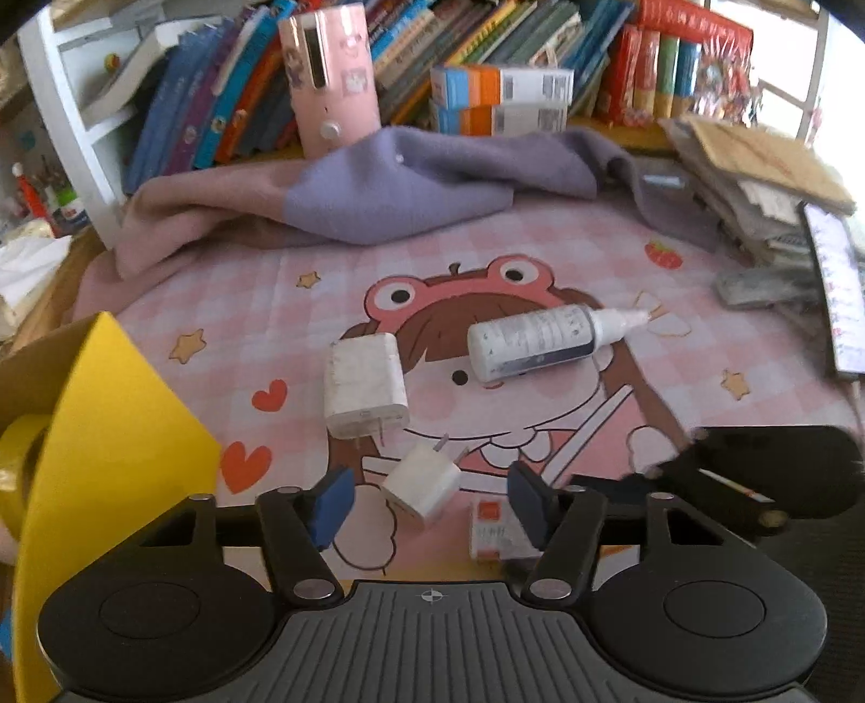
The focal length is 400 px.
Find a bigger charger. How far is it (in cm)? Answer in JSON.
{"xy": [365, 384], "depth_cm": 20.7}
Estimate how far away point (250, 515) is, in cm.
8.5
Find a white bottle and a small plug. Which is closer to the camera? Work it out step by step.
White bottle: at (536, 341), depth ≈ 21.4 cm
Small plug: at (422, 487), depth ≈ 17.2 cm
Depths: 17.2 < 21.4
Closer: small plug
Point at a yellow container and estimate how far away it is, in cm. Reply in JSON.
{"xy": [114, 433], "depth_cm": 12.2}
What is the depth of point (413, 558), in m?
0.176
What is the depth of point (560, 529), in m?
0.078
